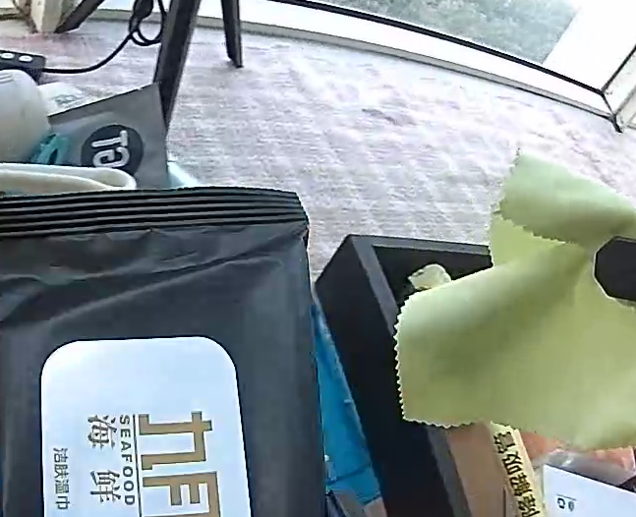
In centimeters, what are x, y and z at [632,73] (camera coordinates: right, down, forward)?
(54.3, -31.8, 88.7)

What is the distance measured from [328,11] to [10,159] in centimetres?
42.6

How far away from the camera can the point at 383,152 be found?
50.9 cm

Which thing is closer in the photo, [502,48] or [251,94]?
[251,94]

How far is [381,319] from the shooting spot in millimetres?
314

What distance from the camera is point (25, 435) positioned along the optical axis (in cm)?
10.0

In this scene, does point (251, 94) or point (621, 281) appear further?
point (251, 94)

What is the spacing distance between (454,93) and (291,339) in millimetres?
600

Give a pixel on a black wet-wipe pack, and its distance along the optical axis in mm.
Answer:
(151, 491), 103 mm

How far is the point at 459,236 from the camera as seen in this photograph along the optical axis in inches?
18.93

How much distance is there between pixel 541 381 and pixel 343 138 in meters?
0.331

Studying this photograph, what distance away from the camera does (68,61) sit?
0.417 meters

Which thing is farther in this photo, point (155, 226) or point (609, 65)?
point (609, 65)

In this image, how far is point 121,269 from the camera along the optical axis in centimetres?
12.5

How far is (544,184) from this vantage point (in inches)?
7.00

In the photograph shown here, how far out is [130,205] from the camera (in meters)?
0.134

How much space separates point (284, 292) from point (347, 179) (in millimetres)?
335

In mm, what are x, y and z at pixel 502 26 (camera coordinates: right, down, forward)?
(258, -309, 741)
